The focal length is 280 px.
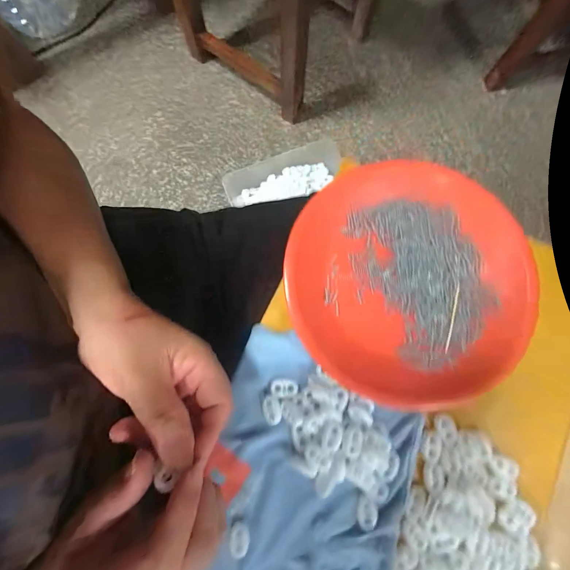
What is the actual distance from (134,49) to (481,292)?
4.144 ft

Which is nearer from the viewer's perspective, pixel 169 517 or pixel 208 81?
pixel 169 517

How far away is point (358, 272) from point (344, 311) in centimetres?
3.7

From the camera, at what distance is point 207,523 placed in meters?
0.157

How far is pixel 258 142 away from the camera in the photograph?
0.856 metres

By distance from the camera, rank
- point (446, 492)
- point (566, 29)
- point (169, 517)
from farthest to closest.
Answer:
point (566, 29)
point (446, 492)
point (169, 517)

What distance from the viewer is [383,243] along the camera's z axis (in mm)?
247

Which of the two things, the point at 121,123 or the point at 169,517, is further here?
the point at 121,123

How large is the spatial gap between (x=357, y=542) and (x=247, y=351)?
165mm

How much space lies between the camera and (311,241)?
0.762 feet

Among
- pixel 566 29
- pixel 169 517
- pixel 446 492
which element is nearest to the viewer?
pixel 169 517

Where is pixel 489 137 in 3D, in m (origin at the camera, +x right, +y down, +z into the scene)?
(0.650, -0.468, 0.891)

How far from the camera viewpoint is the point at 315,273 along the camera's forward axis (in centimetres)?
23.5

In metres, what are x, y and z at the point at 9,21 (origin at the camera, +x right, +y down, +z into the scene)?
(-0.865, -0.829, 0.882)

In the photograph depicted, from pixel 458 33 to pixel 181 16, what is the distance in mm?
906

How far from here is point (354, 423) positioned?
0.219m

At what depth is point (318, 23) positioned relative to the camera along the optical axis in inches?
34.62

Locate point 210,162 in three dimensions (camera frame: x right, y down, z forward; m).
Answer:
(-0.226, -0.370, 0.850)

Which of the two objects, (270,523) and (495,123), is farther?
(495,123)

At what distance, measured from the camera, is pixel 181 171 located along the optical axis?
85.5cm

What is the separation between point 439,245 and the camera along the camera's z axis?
9.62 inches

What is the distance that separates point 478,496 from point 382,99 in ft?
3.353

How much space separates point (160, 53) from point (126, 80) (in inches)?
5.63
